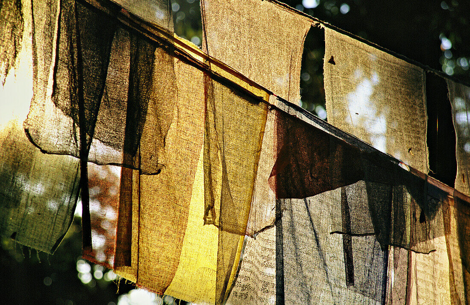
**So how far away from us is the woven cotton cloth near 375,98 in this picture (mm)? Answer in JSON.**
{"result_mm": 1045}

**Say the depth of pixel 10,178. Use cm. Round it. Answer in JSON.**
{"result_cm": 69}

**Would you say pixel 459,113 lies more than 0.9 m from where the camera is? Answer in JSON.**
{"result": true}

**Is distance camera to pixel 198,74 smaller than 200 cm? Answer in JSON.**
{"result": true}

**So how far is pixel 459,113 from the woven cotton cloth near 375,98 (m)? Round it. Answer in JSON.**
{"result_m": 0.24}

